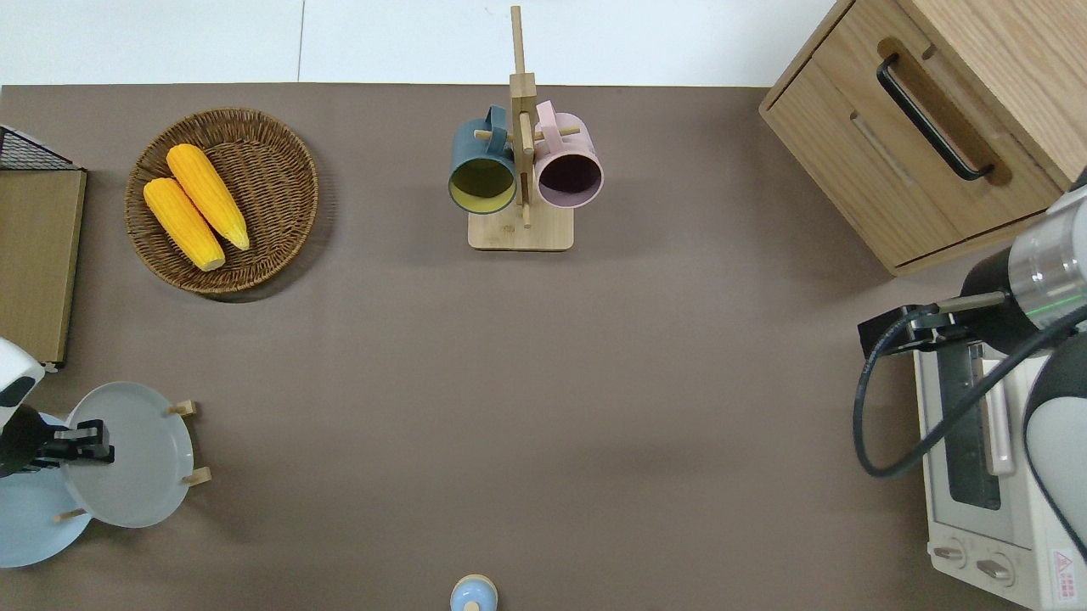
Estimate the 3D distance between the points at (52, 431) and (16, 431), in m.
0.042
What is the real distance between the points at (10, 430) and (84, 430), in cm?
7.0
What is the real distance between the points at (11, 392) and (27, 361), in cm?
2.9
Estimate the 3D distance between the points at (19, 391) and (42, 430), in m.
0.073
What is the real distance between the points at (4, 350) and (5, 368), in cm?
2.1
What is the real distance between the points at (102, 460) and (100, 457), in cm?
0.5
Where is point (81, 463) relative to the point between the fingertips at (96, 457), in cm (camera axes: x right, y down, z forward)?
-1.3, 0.5, -0.7
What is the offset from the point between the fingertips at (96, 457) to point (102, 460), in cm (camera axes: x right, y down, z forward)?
2.2, -0.2, -1.9
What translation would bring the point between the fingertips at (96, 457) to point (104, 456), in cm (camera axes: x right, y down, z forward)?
2.3, -0.6, -1.8
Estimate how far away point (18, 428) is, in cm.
56.5
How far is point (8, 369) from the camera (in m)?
0.535
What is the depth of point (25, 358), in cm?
54.7
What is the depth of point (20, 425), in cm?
56.8
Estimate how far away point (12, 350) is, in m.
0.547
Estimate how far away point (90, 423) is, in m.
0.627
